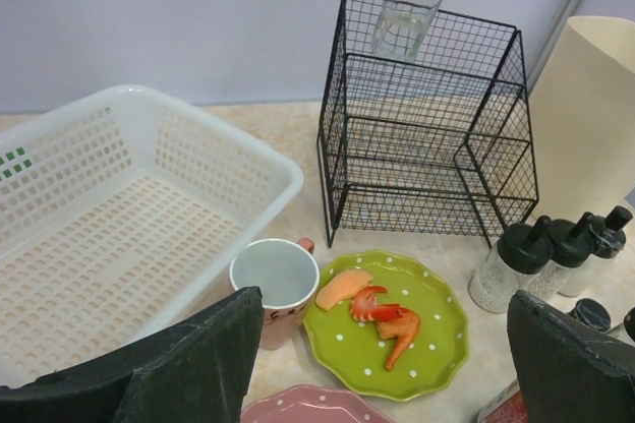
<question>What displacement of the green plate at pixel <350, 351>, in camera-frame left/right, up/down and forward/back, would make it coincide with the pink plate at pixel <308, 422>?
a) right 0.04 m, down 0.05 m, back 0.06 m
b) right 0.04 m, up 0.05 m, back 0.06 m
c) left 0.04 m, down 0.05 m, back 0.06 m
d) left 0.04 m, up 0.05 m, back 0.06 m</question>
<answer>c</answer>
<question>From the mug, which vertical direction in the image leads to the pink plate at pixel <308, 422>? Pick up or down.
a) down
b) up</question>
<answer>a</answer>
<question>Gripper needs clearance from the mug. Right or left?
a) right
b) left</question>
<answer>a</answer>
